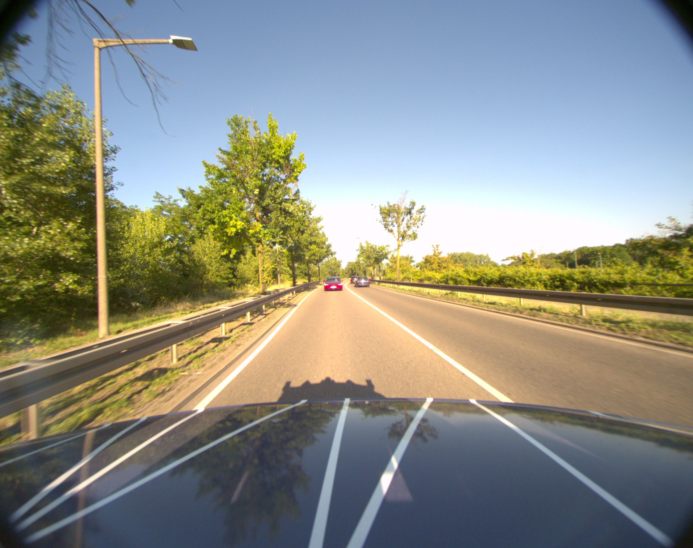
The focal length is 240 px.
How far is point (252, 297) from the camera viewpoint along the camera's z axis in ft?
68.2

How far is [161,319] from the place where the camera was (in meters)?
10.6

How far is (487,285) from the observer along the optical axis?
16.3 meters

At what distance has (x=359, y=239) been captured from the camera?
49481mm

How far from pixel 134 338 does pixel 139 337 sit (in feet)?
0.39

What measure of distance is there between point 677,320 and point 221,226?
13.5m

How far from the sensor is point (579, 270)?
1083 cm

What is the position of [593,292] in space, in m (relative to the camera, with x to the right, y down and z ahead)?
(10.05, 0.65, 9.95)

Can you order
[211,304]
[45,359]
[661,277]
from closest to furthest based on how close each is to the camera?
[45,359], [661,277], [211,304]

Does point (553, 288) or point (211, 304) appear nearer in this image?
point (553, 288)

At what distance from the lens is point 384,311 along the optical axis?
10.7 m

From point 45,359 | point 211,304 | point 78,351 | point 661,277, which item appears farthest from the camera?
point 211,304

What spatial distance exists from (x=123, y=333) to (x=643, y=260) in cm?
1913

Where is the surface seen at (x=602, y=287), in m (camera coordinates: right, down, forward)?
(9.97, 0.43, 9.52)

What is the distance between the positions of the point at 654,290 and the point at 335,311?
469 inches

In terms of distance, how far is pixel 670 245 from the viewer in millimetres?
9018

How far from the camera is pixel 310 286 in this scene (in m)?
32.1

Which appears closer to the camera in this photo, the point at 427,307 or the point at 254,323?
the point at 254,323

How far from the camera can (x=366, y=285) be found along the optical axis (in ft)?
93.6

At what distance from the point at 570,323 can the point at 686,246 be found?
6.73 m

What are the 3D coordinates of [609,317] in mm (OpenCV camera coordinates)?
(7128, 1103, 6630)

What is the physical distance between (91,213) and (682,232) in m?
21.0

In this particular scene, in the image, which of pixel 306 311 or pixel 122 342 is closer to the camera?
pixel 122 342
